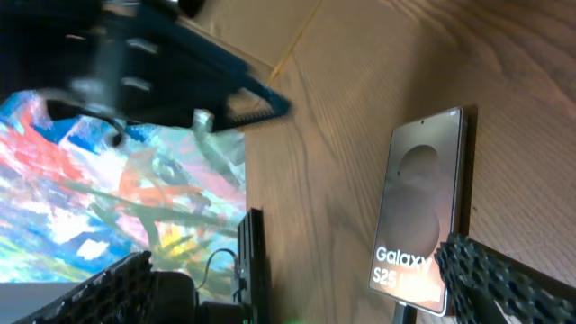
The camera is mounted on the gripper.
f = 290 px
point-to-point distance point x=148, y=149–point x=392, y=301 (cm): 85
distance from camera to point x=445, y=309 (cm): 20
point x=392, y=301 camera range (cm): 25
